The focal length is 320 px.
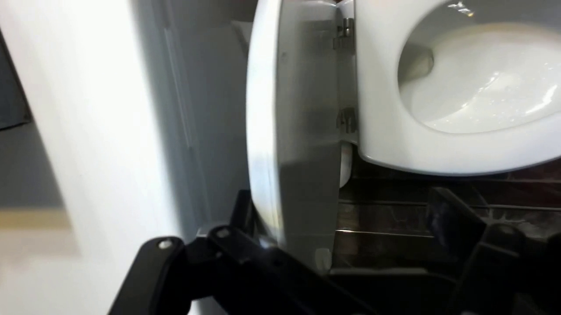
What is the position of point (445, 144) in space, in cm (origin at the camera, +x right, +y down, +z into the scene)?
(27.6, -2.5, 54.6)

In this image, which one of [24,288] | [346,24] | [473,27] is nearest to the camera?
[24,288]

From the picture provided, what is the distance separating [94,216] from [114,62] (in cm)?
10.1

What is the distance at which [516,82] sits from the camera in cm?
57.3

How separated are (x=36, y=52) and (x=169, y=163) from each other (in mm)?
94

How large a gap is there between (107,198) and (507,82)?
2.187 ft

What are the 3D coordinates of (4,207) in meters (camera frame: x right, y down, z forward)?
(-0.195, 0.034, 0.226)

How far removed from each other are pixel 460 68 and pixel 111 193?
0.667 meters

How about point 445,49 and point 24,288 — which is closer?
point 24,288

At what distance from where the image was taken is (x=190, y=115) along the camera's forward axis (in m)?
0.190

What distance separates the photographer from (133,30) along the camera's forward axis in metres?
0.161

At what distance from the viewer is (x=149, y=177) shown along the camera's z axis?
0.607 ft

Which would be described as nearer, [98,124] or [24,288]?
[98,124]

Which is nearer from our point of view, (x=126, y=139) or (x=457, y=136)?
(x=126, y=139)

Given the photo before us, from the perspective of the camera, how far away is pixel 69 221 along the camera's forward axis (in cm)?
21.5

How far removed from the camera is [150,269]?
0.094 meters

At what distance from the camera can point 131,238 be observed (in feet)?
0.670

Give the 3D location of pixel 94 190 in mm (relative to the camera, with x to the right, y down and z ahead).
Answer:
(-117, 19, 200)

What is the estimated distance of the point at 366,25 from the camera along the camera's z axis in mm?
492

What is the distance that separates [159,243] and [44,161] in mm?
148

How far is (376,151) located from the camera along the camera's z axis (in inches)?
21.80

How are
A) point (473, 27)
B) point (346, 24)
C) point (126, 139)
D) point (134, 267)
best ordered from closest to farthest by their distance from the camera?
point (134, 267), point (126, 139), point (346, 24), point (473, 27)

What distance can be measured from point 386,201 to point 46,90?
2.505 feet
